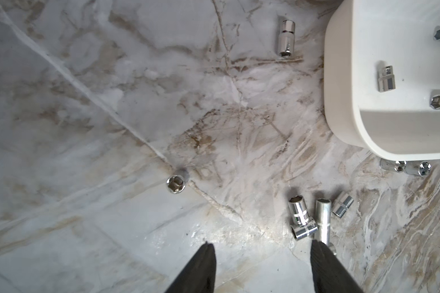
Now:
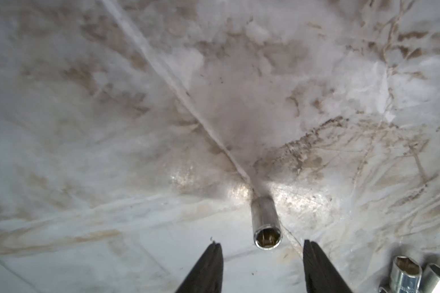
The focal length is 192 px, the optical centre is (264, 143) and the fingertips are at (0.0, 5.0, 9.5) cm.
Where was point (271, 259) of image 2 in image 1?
[198, 218]
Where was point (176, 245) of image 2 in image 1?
[123, 220]
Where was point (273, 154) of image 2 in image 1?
[178, 139]
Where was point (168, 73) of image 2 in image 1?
[103, 103]
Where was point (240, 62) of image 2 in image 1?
[145, 90]
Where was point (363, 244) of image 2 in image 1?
[263, 192]
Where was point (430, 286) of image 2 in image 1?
[321, 213]
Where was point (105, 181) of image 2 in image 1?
[67, 179]
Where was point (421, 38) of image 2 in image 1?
[244, 61]
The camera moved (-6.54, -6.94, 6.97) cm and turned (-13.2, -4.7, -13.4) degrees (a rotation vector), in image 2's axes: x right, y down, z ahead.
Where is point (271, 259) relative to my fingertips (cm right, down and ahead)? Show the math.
Same point in image 1: (198, 218)
Lens distortion: small
Without the rotation = (198, 218) rotated by (13.2, 4.7, 13.4) degrees = (209, 156)
Disparity in y = 156 - 259 = -103 px
Pixels from centre = 156 - 143 = 13 px
Depth = (focal length * move down - pixels from centre * move ahead) / disparity = (192 * (-6.94) - 13 * 6.97) / (-103) = (-1332.48 - 90.61) / (-103) = -1423.09 / (-103) = 13.8 cm
Right of the camera ~ 0.5 cm
Down from the camera ~ 7.8 cm
Offset = (right, down, depth) - fingertips = (0.5, 7.8, 13.8) - (0.0, 5.0, 9.5) = (0.5, 2.8, 4.3) cm
If I closed now, would that point be between the fingertips? no
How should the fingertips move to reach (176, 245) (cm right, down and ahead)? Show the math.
Same point in image 1: (123, 220)
Lens distortion: small
Without the rotation = (123, 220) rotated by (13.2, 4.7, 13.4) degrees = (143, 141)
Disparity in y = 141 - 245 = -104 px
Pixels from centre = 141 - 143 = -2 px
Depth = (focal length * move down - pixels from centre * move ahead) / disparity = (192 * (-6.94) - (-2) * 6.97) / (-104) = (-1332.48 - (-13.94)) / (-104) = -1318.54 / (-104) = 12.7 cm
Right of the camera ~ -5.8 cm
Down from the camera ~ 6.3 cm
Offset = (right, down, depth) - fingertips = (-5.8, 6.3, 12.7) - (0.0, 5.0, 9.5) = (-5.8, 1.3, 3.2) cm
If I closed now, would that point be between the fingertips? no
